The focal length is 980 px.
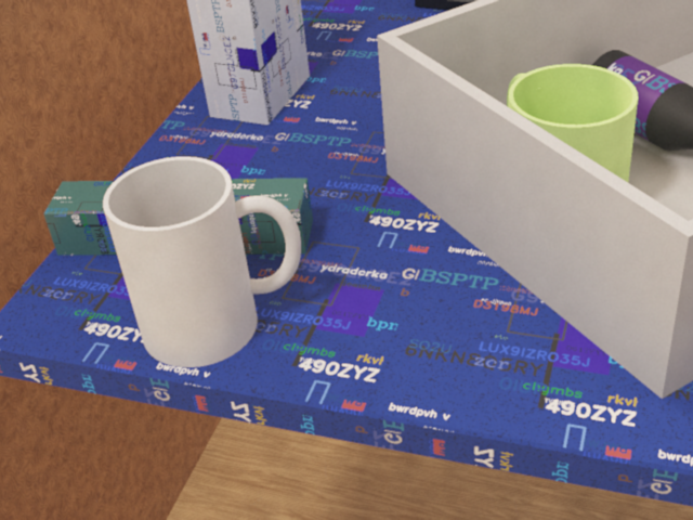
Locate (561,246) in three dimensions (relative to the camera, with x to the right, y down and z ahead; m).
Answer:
(0.133, -0.008, 0.605)

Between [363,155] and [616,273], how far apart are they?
29.6 cm

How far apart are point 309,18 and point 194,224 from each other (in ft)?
1.69

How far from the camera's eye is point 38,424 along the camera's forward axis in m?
1.09

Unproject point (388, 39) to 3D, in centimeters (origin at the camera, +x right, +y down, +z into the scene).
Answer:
(3.0, -15.8, 70.3)

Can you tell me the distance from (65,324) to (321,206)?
21.0cm

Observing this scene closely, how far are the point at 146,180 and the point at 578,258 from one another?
274 millimetres

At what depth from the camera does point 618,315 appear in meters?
0.58

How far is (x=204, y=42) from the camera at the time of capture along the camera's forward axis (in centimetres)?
82.9

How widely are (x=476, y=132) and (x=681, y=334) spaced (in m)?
0.19

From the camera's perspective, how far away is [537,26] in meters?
0.77

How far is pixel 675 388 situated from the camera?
0.58 metres

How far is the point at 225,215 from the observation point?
583 mm

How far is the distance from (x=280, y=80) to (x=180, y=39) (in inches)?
18.35

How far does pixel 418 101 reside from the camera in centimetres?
69.3

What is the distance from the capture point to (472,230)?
0.70 meters

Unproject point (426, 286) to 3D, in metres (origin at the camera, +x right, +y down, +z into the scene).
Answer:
(0.055, 0.018, 0.672)

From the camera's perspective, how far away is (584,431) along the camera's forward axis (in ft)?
1.84
